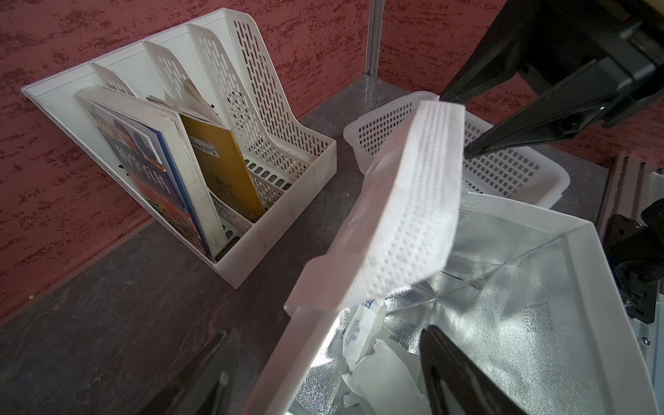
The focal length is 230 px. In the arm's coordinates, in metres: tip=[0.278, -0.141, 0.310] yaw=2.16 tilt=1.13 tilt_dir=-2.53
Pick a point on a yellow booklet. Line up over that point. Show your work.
Yellow booklet: pixel (215, 147)
Where the gripper would land: (339, 380)
Error right in the picture ≈ -0.165 m
Error up in the picture ≈ 0.248 m
Picture right, in the arm's axes = (cos(yaw), sin(yaw)) = (cos(2.16), sin(2.16)) = (-0.556, 0.831)
Picture up, in the arm's axes = (-sin(yaw), cos(yaw)) = (-0.831, -0.556)
Move = error right × picture right + error up × picture up = -0.165 × (-0.556, 0.831) + 0.248 × (-0.831, -0.556) = (-0.114, -0.275) m
New position = tip + move = (0.278, -0.141) + (-0.114, -0.275) = (0.164, -0.416) m
Distance to move = √((-0.114)² + (-0.275)²) = 0.298 m
Lined up before the move (within 0.02 m)? 0.298 ≥ 0.02, so no
